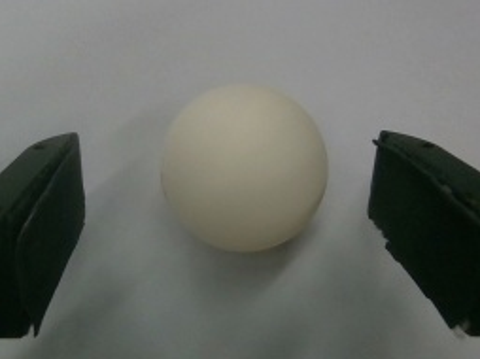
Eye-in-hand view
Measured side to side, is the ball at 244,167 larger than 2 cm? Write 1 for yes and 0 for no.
1
